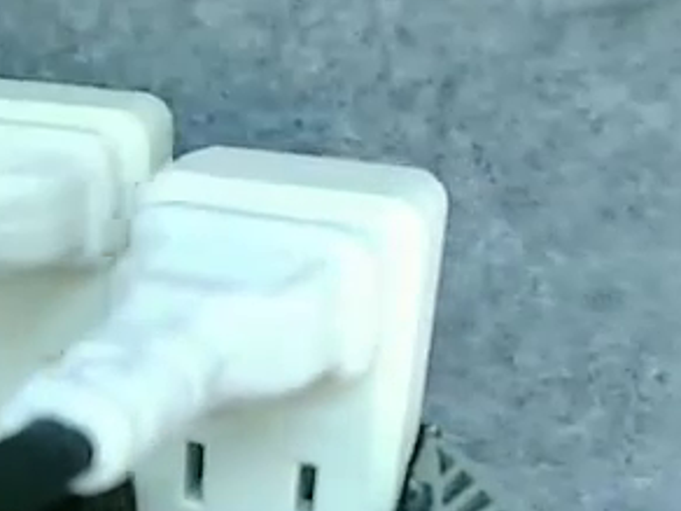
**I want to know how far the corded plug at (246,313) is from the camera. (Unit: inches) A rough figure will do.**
4 inches

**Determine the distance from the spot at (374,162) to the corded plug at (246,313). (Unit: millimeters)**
38 millimeters

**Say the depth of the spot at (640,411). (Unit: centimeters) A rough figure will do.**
13 centimeters

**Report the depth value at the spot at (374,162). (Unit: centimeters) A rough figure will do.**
12 centimeters

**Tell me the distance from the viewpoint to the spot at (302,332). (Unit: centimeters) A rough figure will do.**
9 centimeters

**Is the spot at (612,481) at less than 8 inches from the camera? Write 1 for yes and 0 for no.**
1

